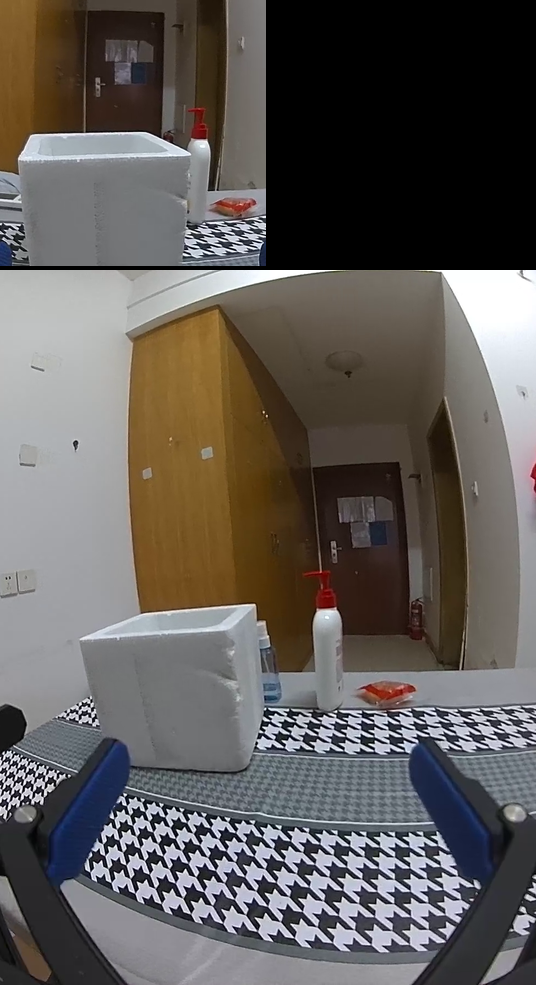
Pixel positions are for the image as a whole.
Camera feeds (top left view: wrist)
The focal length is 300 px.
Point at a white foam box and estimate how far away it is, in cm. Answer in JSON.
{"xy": [105, 210], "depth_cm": 29.5}
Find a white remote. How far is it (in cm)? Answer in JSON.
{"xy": [3, 200], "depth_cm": 54.5}
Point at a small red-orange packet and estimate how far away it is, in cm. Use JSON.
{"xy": [231, 205], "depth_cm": 53.6}
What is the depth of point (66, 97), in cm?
249.6
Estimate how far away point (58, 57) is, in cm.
199.9
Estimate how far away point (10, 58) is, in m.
1.371
